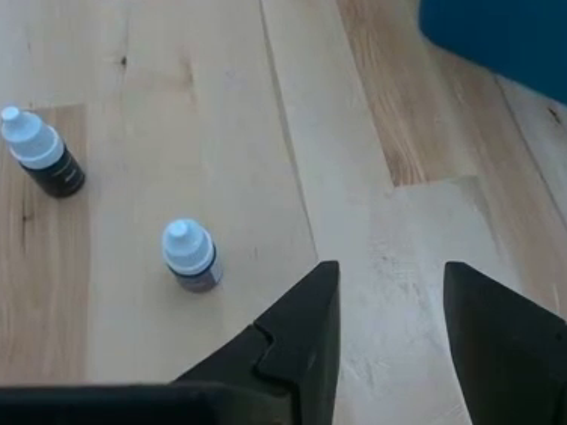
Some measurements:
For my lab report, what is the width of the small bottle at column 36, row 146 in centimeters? 1.8 centimetres
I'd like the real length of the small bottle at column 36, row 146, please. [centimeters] 4.5 centimetres
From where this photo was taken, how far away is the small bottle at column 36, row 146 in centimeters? 18.5 centimetres
